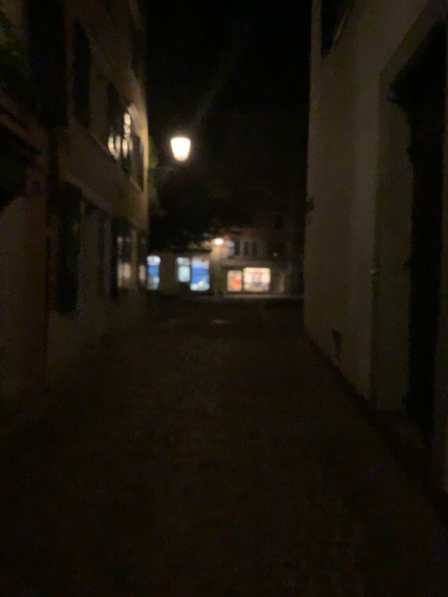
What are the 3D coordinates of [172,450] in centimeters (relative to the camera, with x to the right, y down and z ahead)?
(-40, 125, 397)

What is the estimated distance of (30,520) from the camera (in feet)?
9.51

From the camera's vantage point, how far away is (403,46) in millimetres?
3914

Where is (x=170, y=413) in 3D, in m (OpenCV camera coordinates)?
(-0.51, 1.16, 4.84)

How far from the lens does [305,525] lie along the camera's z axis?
9.47ft

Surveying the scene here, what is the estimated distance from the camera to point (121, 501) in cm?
315

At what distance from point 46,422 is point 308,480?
2.38 m

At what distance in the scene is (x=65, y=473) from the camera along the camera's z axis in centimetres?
350

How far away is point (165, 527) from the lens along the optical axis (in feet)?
9.43

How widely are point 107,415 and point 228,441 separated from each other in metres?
1.27

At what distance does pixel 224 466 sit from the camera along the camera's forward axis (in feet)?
12.0

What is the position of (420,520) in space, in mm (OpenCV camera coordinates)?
(1144, 1326, 2930)

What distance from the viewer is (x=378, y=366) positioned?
4523 millimetres

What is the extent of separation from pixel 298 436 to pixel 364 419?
0.78 meters

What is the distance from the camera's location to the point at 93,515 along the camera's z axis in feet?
9.76
